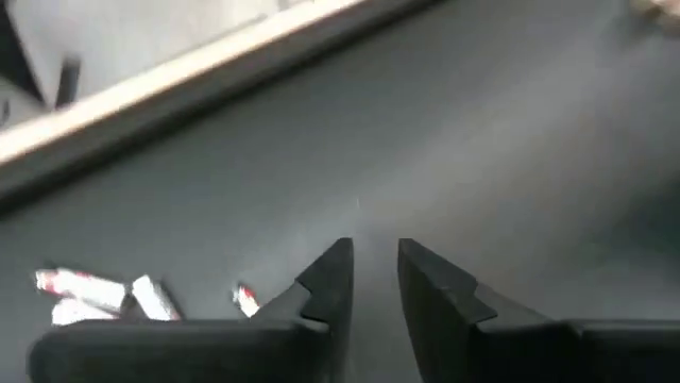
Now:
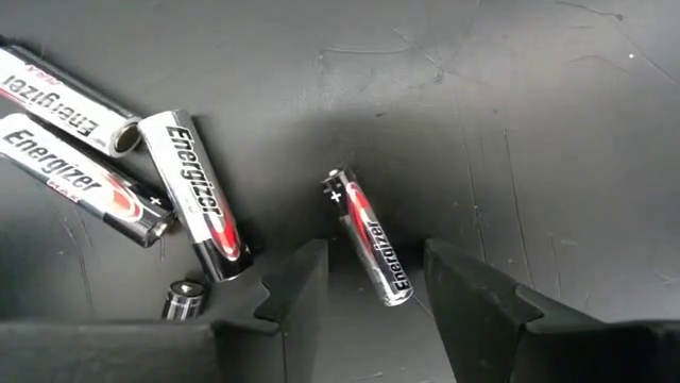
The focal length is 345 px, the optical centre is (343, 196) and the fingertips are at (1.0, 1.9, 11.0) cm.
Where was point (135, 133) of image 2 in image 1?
[128, 296]
